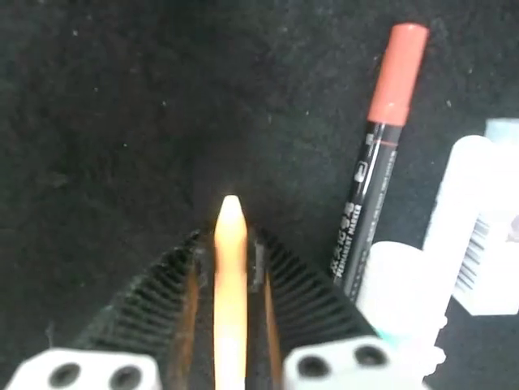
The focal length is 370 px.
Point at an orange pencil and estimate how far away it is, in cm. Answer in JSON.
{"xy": [229, 276], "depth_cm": 12.4}
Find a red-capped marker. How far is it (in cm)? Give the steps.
Position in the image: (375, 170)
Opposite edges: (358, 157), (392, 166)
Apparent size = √((392 - 358)² + (166 - 157)²) = 35 px
Actual size ≈ 1.0 cm
Distance from the camera = focal length × actual size / apparent size = 370 × 1.0 / 35 = 10.6 cm
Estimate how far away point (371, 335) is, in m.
0.087
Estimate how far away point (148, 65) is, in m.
0.106
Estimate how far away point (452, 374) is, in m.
0.150
